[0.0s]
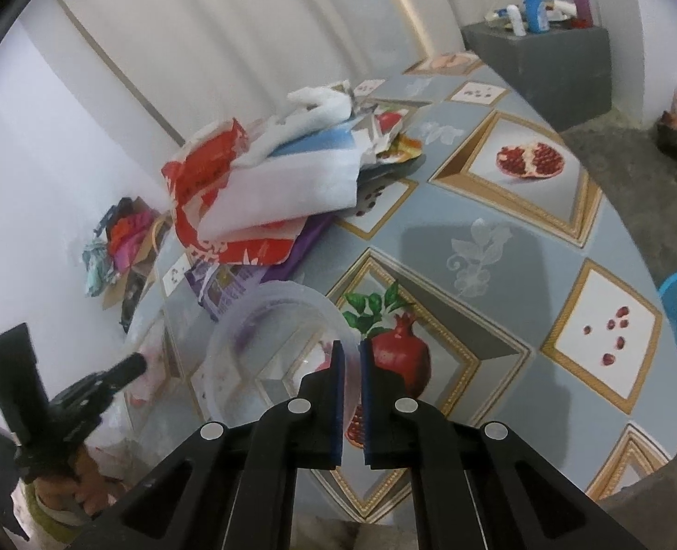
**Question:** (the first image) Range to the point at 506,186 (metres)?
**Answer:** 0.156 m.

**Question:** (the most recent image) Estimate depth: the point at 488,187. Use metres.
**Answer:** 0.162 m.

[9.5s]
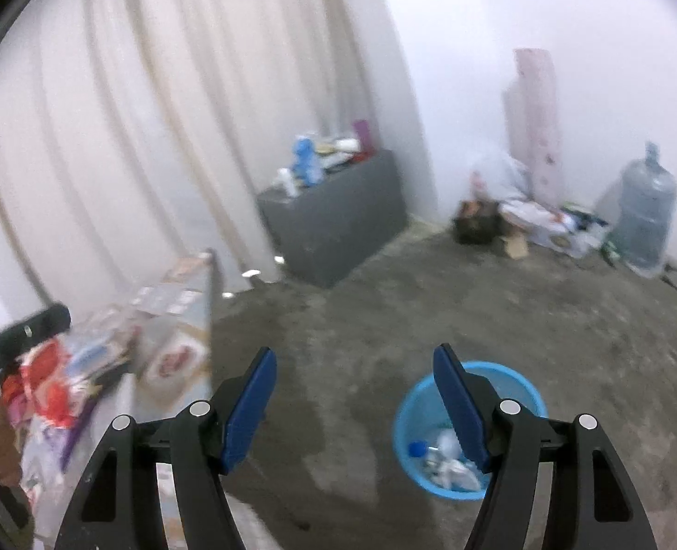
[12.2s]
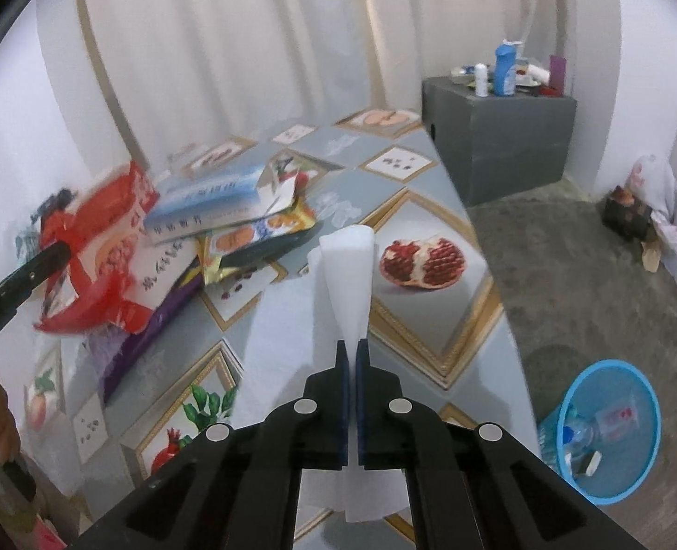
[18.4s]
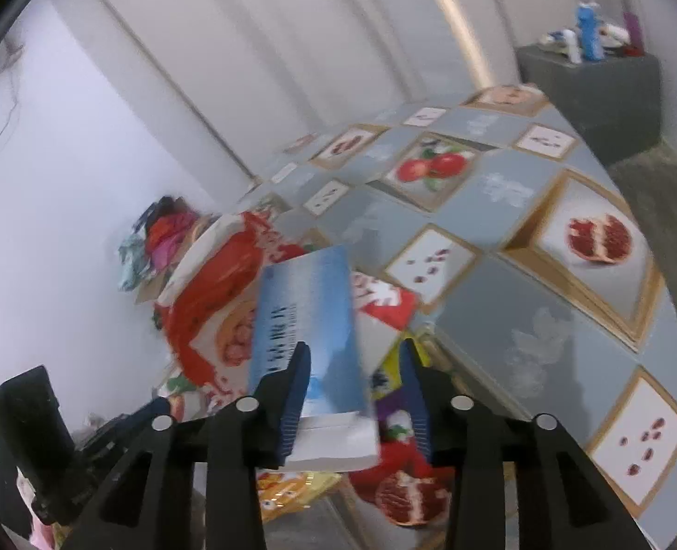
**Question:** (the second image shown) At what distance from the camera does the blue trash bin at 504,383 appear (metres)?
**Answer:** 0.392 m.

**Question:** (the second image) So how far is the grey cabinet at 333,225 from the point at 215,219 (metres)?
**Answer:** 0.512 m.

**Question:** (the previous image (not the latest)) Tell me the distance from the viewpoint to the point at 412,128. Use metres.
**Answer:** 0.343 m.

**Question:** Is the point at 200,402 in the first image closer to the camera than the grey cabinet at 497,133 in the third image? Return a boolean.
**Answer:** True

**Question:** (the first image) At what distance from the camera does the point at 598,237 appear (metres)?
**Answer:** 0.106 m.

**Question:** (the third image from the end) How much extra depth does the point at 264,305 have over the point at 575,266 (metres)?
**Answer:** 0.427 m.

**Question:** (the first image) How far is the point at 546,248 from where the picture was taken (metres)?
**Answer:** 0.122 m.

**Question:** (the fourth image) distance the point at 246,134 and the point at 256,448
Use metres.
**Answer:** 1.319 m.

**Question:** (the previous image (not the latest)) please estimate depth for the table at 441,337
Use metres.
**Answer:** 0.152 m.

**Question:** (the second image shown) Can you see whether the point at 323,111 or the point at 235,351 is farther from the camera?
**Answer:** The point at 323,111.

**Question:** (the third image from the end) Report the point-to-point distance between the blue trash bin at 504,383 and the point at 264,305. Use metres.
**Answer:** 0.970 m.

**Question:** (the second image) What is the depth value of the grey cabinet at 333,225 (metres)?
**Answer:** 1.024 m.

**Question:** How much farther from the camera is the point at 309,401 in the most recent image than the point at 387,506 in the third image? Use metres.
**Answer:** 0.041 m.

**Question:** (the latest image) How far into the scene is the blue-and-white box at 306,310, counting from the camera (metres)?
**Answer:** 0.178 m.

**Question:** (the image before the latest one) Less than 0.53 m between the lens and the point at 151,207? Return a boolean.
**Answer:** True

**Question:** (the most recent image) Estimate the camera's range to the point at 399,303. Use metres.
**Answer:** 0.194 m.

